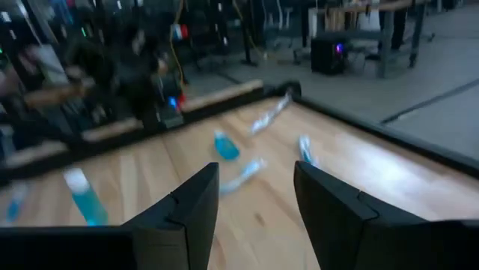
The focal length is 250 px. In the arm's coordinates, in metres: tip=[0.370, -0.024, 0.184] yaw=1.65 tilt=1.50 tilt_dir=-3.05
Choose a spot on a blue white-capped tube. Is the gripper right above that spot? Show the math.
Blue white-capped tube: at (304, 142)
Where the gripper would land: below the picture
Error right in the picture ≈ 0.082 m
Error up in the picture ≈ 0.324 m
Picture right, in the arm's axes = (cos(yaw), sin(yaw)) = (cos(1.65), sin(1.65)) = (-0.079, 0.997)
Picture up, in the arm's axes = (-sin(yaw), cos(yaw)) = (-0.997, -0.079)
Move = error right × picture right + error up × picture up = 0.082 × (-0.079, 0.997) + 0.324 × (-0.997, -0.079) = (-0.330, 0.056) m
Target = tip + move = (0.370, -0.024) + (-0.330, 0.056) = (0.040, 0.032) m
Distance to move = √((-0.330)² + 0.056²) = 0.335 m
Lined up (within 0.02 m)? 0.335 ≥ 0.02, so no
